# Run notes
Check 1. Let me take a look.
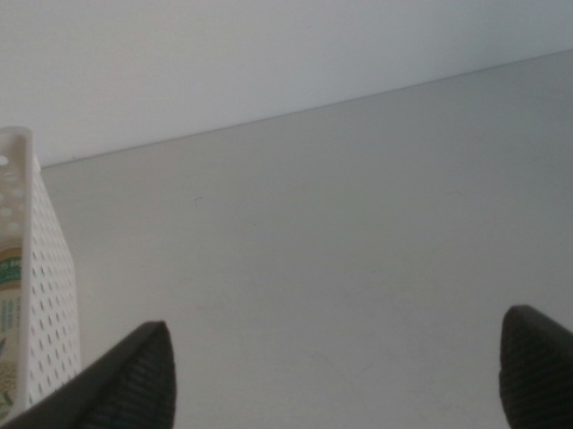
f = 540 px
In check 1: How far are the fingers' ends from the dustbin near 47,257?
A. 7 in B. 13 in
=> B
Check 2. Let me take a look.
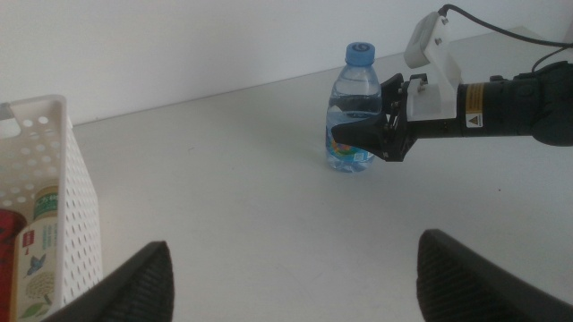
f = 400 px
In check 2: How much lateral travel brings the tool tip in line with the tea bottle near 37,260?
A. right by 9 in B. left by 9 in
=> B
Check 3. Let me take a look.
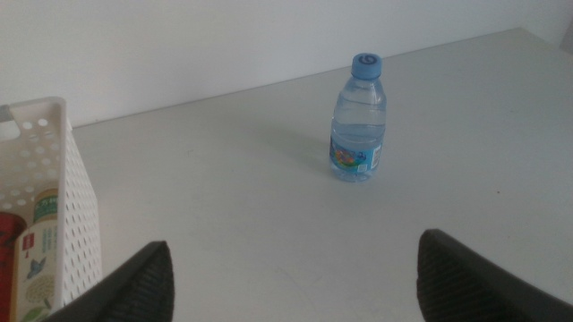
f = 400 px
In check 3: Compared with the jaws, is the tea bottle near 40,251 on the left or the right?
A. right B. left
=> B
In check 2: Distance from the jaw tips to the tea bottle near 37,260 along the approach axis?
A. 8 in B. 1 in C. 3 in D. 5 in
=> A
